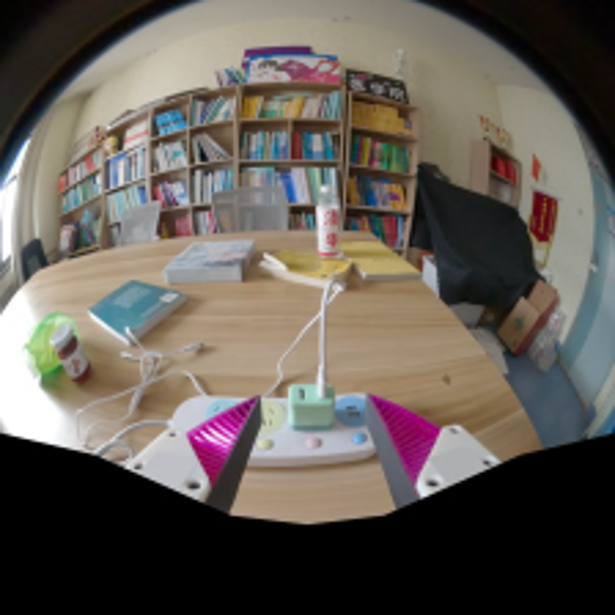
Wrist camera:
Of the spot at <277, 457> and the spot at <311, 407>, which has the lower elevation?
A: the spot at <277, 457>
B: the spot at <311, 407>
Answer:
A
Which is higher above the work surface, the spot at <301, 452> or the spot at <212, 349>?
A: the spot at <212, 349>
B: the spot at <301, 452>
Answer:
B
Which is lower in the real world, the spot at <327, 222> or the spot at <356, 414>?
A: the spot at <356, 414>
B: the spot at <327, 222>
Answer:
A
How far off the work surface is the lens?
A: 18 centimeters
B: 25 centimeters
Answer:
B
